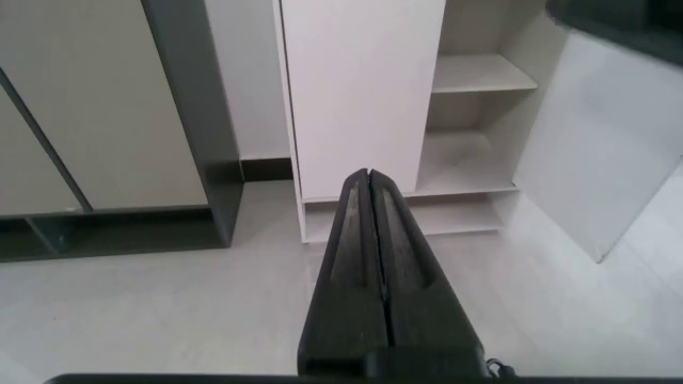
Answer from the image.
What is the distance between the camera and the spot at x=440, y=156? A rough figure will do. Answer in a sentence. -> The depth of the spot at x=440, y=156 is 58 centimeters.
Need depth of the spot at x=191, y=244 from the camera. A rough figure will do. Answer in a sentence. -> The depth of the spot at x=191, y=244 is 55 centimeters.
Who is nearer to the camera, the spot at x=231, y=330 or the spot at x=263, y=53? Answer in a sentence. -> Comparing the spot at x=231, y=330 with the spot at x=263, y=53, the nearer to the camera is the spot at x=231, y=330.
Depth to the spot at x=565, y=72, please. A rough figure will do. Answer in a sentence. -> The distance from the camera to the spot at x=565, y=72 is 41 centimeters.
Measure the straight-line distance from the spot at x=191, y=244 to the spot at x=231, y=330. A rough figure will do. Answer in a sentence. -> The distance of the spot at x=191, y=244 from the spot at x=231, y=330 is about 16 centimeters.
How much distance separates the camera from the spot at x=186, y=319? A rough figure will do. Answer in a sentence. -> The spot at x=186, y=319 lies at roughly 47 centimeters from the camera.
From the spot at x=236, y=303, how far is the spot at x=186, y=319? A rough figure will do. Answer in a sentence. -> Going straight from the spot at x=236, y=303 to the spot at x=186, y=319 covers 7 centimeters.
